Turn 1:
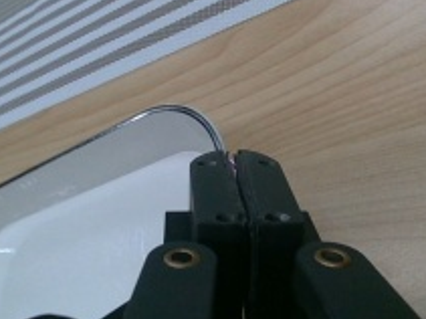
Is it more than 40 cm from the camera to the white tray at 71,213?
no
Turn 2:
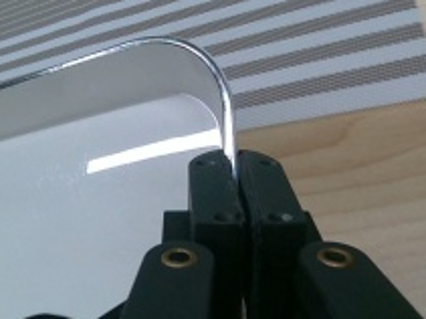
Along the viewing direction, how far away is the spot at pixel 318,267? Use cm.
6.8
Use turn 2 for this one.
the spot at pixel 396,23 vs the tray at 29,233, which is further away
spot at pixel 396,23
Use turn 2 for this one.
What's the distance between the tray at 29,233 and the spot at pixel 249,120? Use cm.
11.9
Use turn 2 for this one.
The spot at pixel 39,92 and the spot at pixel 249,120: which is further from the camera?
spot at pixel 249,120
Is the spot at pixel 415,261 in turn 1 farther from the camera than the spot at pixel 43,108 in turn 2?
no
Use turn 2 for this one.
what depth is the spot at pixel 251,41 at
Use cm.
26.0
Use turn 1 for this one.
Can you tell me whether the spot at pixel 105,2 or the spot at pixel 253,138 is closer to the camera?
spot at pixel 253,138
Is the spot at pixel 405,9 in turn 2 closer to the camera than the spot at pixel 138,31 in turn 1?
yes
